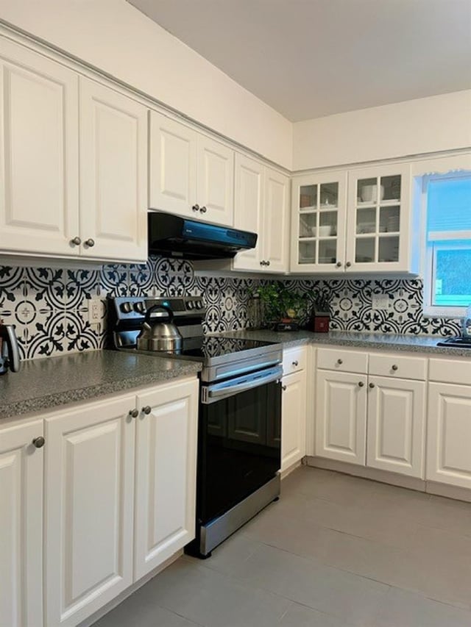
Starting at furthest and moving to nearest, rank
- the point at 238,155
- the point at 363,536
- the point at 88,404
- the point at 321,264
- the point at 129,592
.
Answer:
the point at 321,264
the point at 238,155
the point at 363,536
the point at 129,592
the point at 88,404

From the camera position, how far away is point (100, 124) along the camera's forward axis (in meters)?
1.91

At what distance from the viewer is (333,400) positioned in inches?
122

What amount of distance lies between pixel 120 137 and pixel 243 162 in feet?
3.37

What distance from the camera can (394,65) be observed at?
2.50 m

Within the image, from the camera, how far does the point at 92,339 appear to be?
2.31 metres

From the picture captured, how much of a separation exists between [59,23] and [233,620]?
7.50ft

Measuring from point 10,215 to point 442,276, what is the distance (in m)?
2.81

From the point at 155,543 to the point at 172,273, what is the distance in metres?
1.51

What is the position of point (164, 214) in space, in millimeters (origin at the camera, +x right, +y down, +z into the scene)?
(-330, -462, 2174)

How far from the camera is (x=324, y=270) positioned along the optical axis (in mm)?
3316

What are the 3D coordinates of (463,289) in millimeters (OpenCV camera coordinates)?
(1572, -162, 3225)

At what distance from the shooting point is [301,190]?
3.41 metres

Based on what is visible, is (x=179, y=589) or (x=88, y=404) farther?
(x=179, y=589)

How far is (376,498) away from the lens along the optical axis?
2781mm

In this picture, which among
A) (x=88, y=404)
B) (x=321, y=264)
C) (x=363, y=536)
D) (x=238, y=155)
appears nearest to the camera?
(x=88, y=404)

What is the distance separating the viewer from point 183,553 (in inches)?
85.2

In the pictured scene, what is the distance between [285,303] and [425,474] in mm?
1460

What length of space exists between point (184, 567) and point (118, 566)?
1.50ft

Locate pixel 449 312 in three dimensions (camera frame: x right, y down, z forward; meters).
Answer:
(1.48, -0.01, 3.23)

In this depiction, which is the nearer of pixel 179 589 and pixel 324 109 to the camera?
pixel 179 589

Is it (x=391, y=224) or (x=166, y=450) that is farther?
(x=391, y=224)

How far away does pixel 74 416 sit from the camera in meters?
1.50
